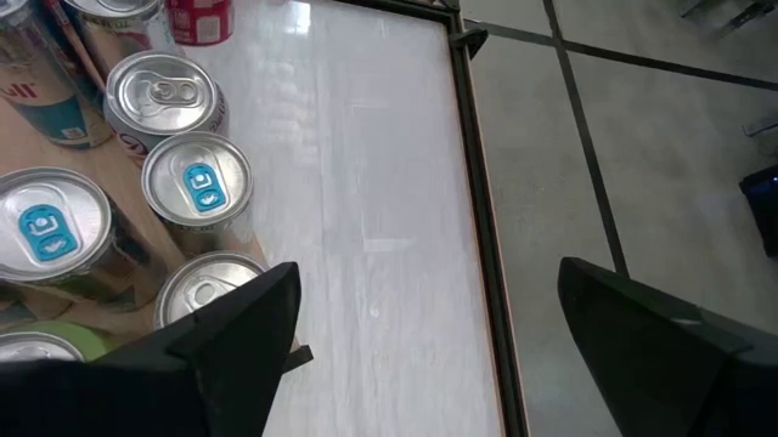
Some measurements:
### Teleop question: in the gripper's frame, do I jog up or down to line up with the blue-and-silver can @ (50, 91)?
up

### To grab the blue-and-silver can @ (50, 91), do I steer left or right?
left

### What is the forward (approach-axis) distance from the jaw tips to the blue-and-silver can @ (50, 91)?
15.4 centimetres

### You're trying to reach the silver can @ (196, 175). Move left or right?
left

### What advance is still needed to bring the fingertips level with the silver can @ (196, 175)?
9.6 centimetres

